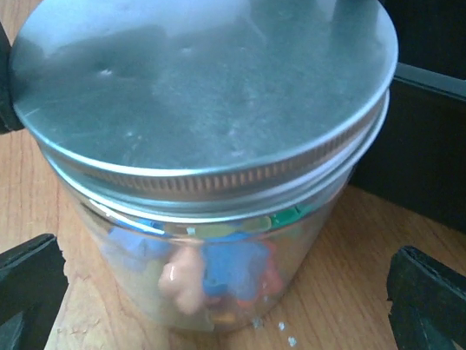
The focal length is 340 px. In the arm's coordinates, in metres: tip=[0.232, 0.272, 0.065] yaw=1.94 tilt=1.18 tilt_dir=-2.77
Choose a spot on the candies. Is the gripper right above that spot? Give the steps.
Candies: at (215, 267)
Where the gripper would land: (228, 261)
Gap right in the picture ≈ -0.003 m
Gap up in the picture ≈ -0.007 m
Picture right, in the arm's axes = (cos(yaw), sin(yaw)) = (cos(1.94), sin(1.94)) = (-0.361, 0.933)
Picture up, in the arm's axes = (-sin(yaw), cos(yaw)) = (-0.933, -0.361)
Move = gap right × picture right + gap up × picture up = -0.003 × (-0.361, 0.933) + (-0.007) × (-0.933, -0.361) = (0.008, 0.000) m
Goal = tip + move = (0.232, 0.272) + (0.008, 0.000) = (0.240, 0.272) m
Length of the move = √(0.008² + 0.000²) = 0.008 m
Lined up (within 0.02 m)? 0.008 < 0.02, so yes
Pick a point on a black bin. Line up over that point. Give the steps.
Black bin: at (432, 134)
Where the gripper would land: (228, 261)
Gap right in the picture ≈ 0.073 m
Gap up in the picture ≈ 0.046 m
Picture right, in the arm's axes = (cos(yaw), sin(yaw)) = (cos(1.94), sin(1.94)) = (-0.361, 0.933)
Picture up, in the arm's axes = (-sin(yaw), cos(yaw)) = (-0.933, -0.361)
Move = gap right × picture right + gap up × picture up = 0.073 × (-0.361, 0.933) + 0.046 × (-0.933, -0.361) = (-0.069, 0.052) m
Goal = tip + move = (0.232, 0.272) + (-0.069, 0.052) = (0.163, 0.324) m
Length of the move = √((-0.069)² + 0.052²) = 0.086 m
Lined up before the move (within 0.02 m)? 0.086 ≥ 0.02, so no
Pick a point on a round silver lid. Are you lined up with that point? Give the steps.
Round silver lid: at (206, 54)
Where the gripper would land: (228, 261)
Gap right in the picture ≈ -0.004 m
Gap up in the picture ≈ 0.019 m
Picture right, in the arm's axes = (cos(yaw), sin(yaw)) = (cos(1.94), sin(1.94)) = (-0.361, 0.933)
Picture up, in the arm's axes = (-sin(yaw), cos(yaw)) = (-0.933, -0.361)
Move = gap right × picture right + gap up × picture up = -0.004 × (-0.361, 0.933) + 0.019 × (-0.933, -0.361) = (-0.016, -0.011) m
Goal = tip + move = (0.232, 0.272) + (-0.016, -0.011) = (0.216, 0.261) m
Length of the move = √((-0.016)² + (-0.011)²) = 0.019 m
Lined up (within 0.02 m)? 0.019 < 0.02, so yes
